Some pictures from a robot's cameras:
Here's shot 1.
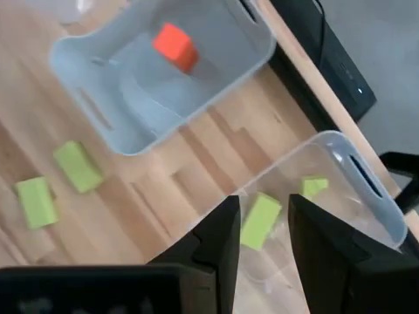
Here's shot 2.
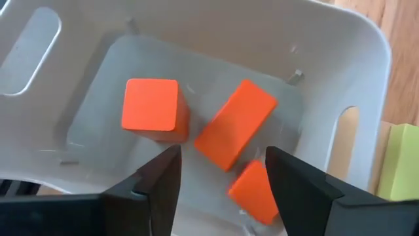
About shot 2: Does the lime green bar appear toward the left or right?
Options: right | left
right
